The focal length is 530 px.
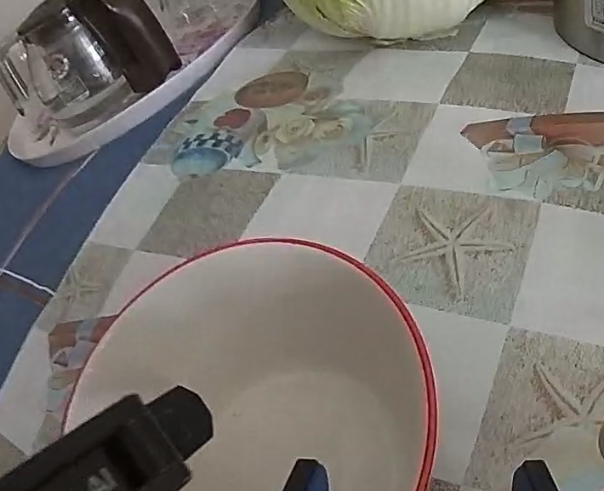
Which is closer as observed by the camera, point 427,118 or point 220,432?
point 220,432

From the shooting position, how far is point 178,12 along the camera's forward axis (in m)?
0.431

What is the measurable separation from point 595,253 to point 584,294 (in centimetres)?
2.1

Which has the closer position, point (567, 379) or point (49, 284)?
point (567, 379)

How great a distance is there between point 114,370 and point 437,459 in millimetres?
111

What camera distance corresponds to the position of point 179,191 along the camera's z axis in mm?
300

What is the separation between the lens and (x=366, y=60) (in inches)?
12.71

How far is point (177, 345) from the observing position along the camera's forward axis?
173 mm

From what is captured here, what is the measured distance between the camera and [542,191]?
0.688ft

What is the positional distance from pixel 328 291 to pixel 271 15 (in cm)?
34.9

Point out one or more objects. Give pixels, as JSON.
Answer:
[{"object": "glass pot", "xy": [108, 42]}]

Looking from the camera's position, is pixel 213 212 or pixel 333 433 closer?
pixel 333 433

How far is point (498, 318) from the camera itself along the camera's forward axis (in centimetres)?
18.0

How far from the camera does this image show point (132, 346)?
0.538 ft

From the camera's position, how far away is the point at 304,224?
24.5 cm

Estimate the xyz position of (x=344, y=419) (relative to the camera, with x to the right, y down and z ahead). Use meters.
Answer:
(0.014, 0.061, 0.177)

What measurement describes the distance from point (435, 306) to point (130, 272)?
16.4cm

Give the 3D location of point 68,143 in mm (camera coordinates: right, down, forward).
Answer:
(-192, -88, 391)
